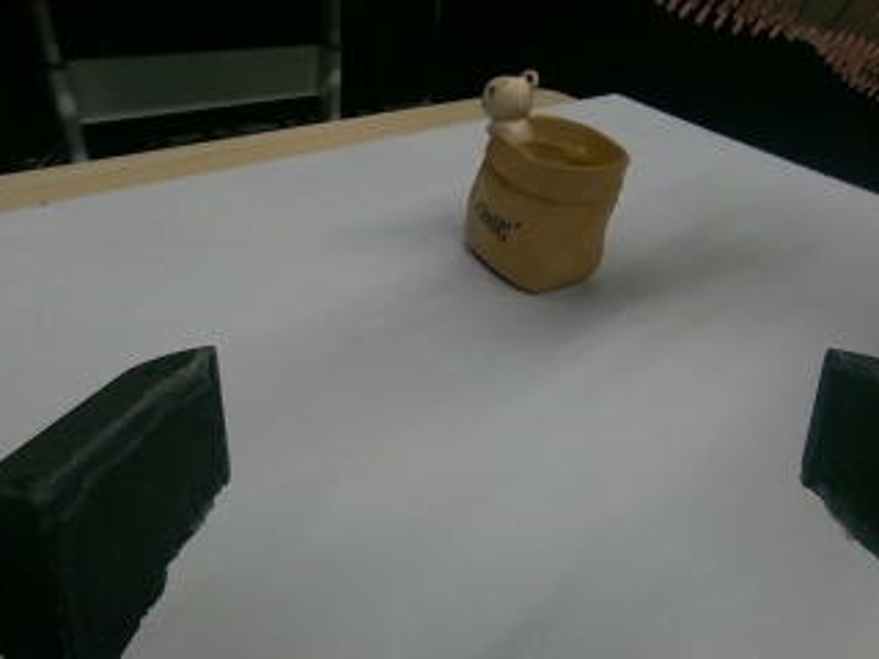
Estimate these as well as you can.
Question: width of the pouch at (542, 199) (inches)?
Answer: 3.0 inches.

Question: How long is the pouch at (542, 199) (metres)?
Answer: 0.108 metres.

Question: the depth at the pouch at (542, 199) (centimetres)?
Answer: 30.6 centimetres.

